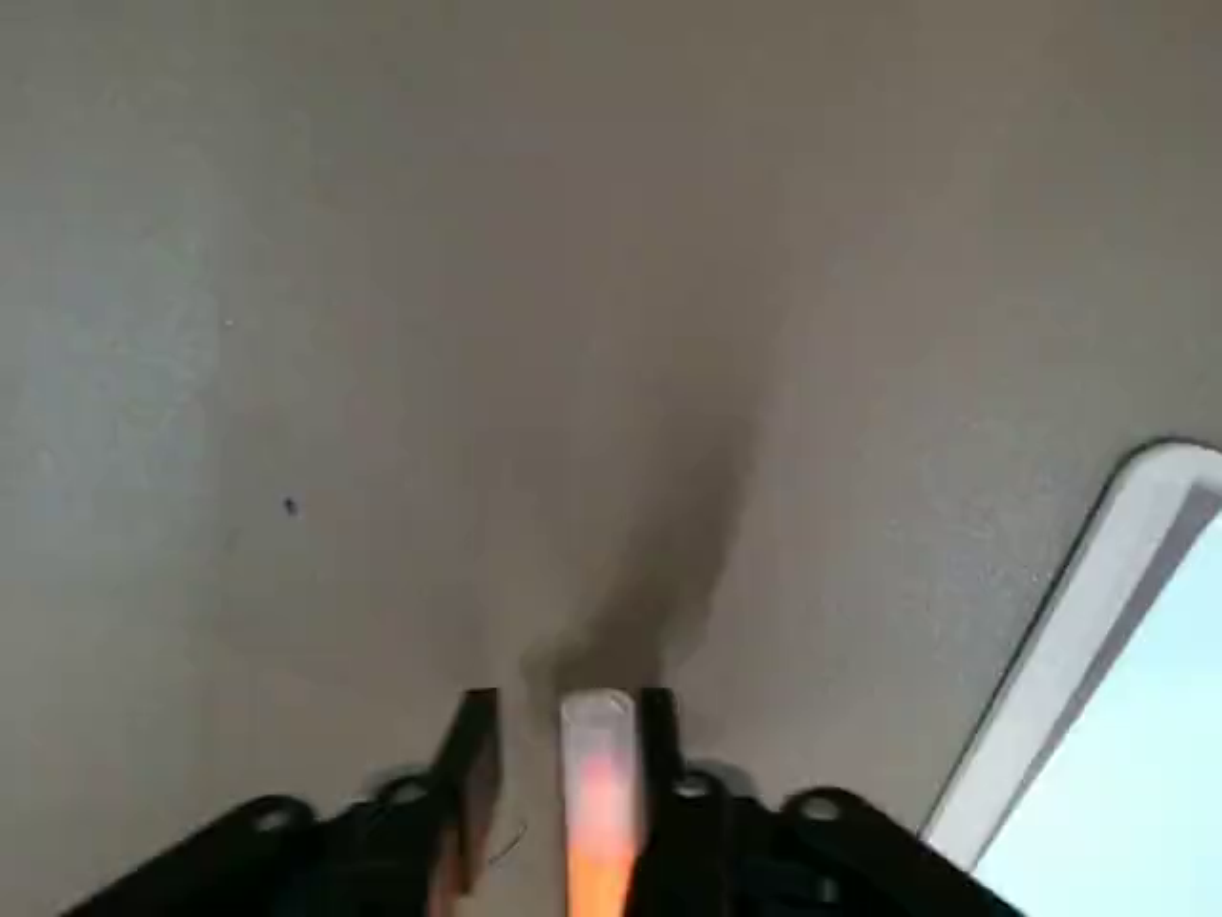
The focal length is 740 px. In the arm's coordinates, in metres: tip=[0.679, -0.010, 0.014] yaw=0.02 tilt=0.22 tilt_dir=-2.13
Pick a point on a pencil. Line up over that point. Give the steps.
Pencil: pixel (602, 805)
Spot straight below the gripper: (579, 696)
Error right in the picture ≈ 0.004 m
Error up in the picture ≈ -0.026 m
Picture right, in the arm's axes = (cos(yaw), sin(yaw)) = (cos(0.02), sin(0.02)) = (1.000, 0.020)
Picture up, in the arm's axes = (-sin(yaw), cos(yaw)) = (-0.020, 1.000)
Move = error right * picture right + error up * picture up = 0.004 * (1.000, 0.020) + (-0.026) * (-0.020, 1.000) = (0.005, -0.026) m
New position = tip + move = (0.679, -0.010) + (0.005, -0.026) = (0.684, -0.036) m
Distance to move = sqrt(0.005^2 + (-0.026)^2) = 0.026 m
Lined up before the move (within 0.02 m)? 0.026 >= 0.02, so no
